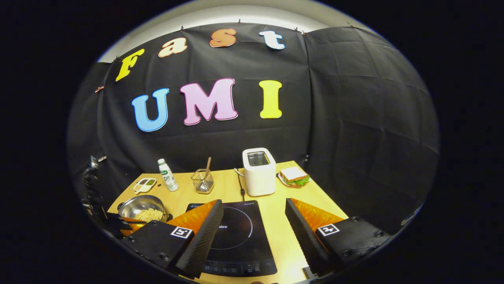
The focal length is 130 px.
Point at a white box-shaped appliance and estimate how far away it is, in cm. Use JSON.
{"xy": [258, 166], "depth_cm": 49.8}
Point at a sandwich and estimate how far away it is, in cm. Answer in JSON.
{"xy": [293, 174], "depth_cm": 59.0}
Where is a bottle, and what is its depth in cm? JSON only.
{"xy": [165, 170], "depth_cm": 54.5}
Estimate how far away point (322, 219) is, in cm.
8.0
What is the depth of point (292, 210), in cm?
11.1
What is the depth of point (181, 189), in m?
0.621
